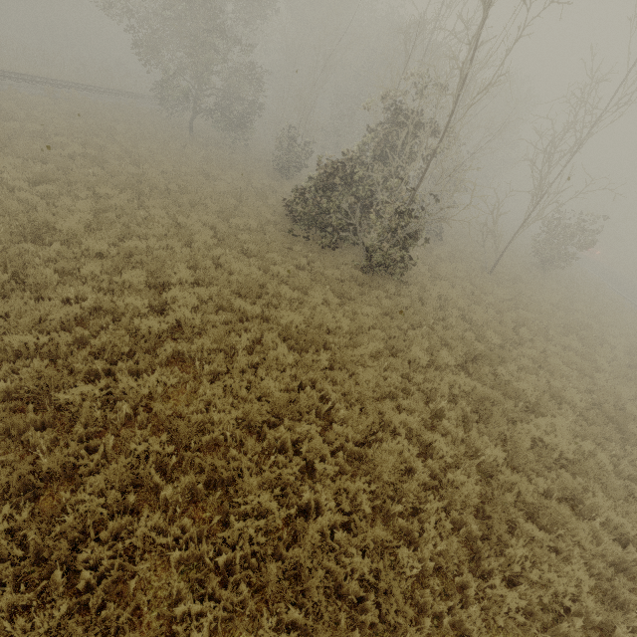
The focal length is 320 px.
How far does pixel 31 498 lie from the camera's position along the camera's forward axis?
12.9 feet

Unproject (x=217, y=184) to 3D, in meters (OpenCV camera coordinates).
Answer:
(-5.23, -6.94, 16.50)

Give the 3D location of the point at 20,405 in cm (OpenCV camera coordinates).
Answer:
(-431, 126, 461)

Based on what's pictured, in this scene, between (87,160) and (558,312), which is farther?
(558,312)

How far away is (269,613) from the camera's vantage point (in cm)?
359

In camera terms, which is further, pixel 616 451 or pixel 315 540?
pixel 616 451

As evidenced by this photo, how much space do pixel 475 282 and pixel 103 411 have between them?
1631 centimetres

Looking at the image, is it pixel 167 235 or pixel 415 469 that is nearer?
pixel 415 469

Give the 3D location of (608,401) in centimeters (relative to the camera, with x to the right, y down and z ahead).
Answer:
(910, 261, 999)

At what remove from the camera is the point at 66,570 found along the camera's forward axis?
325cm

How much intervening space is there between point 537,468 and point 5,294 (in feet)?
36.8

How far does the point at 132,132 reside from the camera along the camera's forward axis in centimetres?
2038

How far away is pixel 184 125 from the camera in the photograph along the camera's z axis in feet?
92.8

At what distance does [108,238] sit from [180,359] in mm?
4932

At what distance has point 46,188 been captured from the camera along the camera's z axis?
34.2 feet

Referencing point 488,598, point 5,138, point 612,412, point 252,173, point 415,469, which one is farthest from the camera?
point 252,173

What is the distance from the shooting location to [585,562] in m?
5.60

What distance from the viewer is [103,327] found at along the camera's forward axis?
643 cm

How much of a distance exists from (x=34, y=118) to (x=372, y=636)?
72.6ft

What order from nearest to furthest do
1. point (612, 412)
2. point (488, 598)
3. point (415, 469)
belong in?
1. point (488, 598)
2. point (415, 469)
3. point (612, 412)

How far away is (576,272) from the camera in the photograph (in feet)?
86.8
